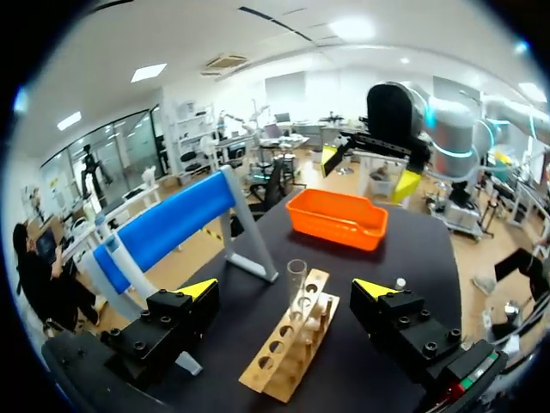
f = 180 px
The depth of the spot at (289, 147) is 72.6 inches.
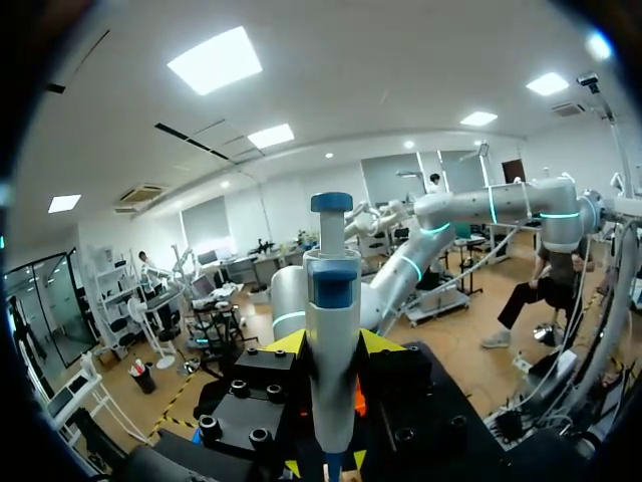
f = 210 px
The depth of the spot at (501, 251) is 119.4 inches.
